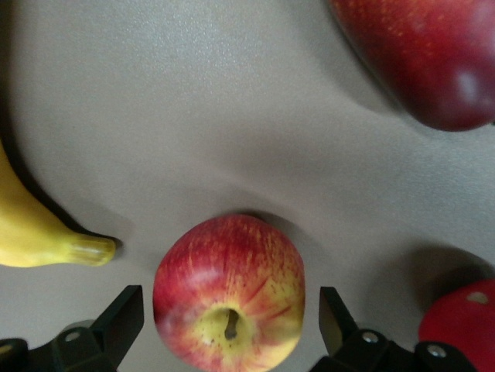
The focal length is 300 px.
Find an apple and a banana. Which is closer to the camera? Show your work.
Apple: at (229, 303), depth ~ 12.1 cm
Banana: at (35, 232), depth ~ 16.5 cm
Comparison: 12.1 < 16.5
Answer: apple
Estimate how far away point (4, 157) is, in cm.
16.9
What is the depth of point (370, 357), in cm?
9.4
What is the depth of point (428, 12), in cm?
9.9
